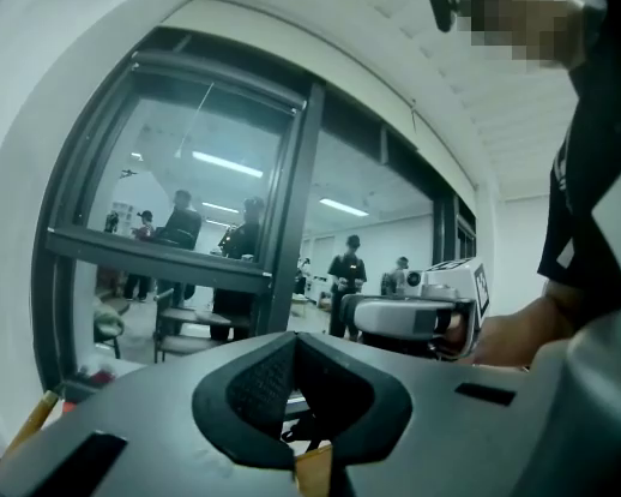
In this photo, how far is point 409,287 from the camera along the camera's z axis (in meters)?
0.220

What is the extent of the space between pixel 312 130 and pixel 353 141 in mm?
602

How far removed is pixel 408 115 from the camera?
1168 mm

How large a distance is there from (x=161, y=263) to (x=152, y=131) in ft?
2.145

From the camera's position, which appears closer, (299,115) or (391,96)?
(299,115)

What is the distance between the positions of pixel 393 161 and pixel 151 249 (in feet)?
5.470

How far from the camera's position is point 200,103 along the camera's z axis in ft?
2.000

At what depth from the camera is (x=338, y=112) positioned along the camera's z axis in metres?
0.978

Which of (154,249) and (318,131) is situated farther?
(318,131)

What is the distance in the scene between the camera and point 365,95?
0.900 m

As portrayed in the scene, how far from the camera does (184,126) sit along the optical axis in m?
0.633

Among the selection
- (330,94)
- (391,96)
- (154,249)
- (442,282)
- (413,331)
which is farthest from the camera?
(391,96)

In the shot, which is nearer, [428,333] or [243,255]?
[428,333]

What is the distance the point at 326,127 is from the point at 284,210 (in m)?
0.818

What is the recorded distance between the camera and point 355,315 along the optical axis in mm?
137

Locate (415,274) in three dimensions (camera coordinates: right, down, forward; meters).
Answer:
(0.140, 0.034, 0.226)

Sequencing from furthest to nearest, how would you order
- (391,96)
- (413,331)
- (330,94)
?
(391,96) → (330,94) → (413,331)

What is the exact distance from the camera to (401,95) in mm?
1132

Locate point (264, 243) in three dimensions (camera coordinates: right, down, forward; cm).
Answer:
(-17.7, -2.1, 67.9)

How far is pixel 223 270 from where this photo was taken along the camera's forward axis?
0.573 m

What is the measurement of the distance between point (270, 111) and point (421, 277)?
0.892 m

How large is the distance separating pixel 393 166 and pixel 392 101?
51.2cm

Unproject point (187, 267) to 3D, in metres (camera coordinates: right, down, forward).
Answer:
(-0.400, 0.062, 0.513)
